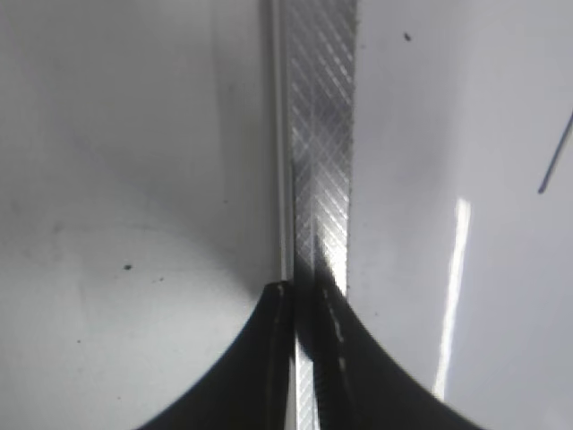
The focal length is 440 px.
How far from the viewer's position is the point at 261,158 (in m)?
0.10

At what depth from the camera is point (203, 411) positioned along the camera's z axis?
0.07 metres

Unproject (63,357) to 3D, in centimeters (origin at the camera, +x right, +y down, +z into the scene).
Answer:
(-5.8, 4.1, 11.5)

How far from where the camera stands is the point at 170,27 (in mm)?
89

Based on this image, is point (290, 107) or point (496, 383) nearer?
point (290, 107)

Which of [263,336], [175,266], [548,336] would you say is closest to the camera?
[263,336]

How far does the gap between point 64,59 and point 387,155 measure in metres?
0.07

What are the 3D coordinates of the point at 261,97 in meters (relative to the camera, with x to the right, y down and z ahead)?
(-0.006, -0.023, 0.098)

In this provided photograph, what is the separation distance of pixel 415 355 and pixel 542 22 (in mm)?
100

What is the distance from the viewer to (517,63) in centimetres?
10.7

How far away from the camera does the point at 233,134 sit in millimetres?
100

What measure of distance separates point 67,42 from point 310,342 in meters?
0.09

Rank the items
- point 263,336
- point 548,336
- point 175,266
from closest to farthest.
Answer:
point 263,336, point 175,266, point 548,336

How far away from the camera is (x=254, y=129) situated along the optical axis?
10.1 cm

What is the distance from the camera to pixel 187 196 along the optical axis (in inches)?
4.08

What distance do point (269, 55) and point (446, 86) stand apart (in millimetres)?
43

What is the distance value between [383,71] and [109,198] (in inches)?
2.69

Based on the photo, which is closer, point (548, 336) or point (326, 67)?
point (326, 67)

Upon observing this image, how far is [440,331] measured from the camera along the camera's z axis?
0.449ft

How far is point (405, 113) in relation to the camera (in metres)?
0.10

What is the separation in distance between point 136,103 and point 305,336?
0.232 ft

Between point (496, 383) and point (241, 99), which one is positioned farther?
point (496, 383)

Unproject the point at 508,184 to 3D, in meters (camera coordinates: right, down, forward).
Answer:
(0.060, -0.004, 0.120)
